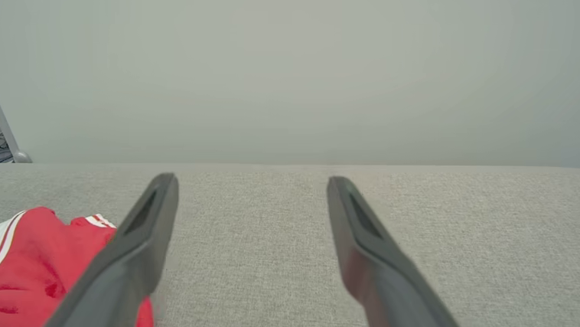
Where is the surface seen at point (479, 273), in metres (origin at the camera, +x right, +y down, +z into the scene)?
(0.147, 0.086, 0.316)

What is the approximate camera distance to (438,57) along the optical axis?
593 millimetres

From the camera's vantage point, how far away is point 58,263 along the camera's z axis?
0.870ft

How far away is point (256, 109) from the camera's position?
26.21 inches

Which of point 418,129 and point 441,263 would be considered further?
point 418,129

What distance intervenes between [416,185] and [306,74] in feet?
0.913

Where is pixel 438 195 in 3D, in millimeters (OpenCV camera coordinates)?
(153, 33, 416)

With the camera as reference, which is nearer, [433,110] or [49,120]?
[433,110]

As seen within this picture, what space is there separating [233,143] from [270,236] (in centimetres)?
38.1

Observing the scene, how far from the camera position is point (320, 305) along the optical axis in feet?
0.939

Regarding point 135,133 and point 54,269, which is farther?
point 135,133

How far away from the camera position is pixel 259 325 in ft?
0.885

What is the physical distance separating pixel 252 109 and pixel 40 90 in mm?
440

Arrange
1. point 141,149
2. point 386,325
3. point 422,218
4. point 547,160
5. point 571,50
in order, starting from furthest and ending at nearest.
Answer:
point 141,149 → point 547,160 → point 571,50 → point 422,218 → point 386,325

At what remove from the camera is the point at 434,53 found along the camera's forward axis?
0.591 metres

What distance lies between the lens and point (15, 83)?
0.690 m

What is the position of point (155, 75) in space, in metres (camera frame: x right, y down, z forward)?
(-0.243, -0.160, 0.649)

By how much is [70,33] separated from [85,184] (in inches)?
13.74

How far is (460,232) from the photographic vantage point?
0.361 meters

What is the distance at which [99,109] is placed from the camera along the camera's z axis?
700mm

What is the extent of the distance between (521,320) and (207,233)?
0.252 metres

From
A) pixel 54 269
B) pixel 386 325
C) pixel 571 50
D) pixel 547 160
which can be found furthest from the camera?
pixel 547 160

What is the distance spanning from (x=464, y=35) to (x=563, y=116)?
20.8cm
